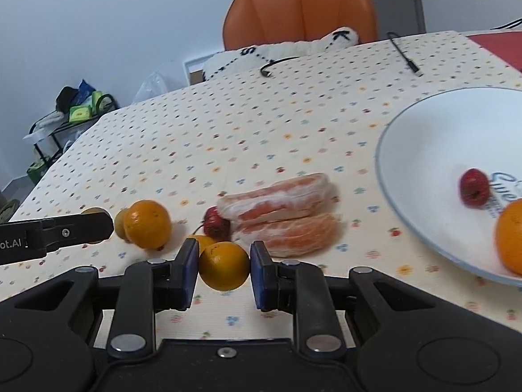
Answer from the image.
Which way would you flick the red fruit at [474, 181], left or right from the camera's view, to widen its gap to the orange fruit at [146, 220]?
right
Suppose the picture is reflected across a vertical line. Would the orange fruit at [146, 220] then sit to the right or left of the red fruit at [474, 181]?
right
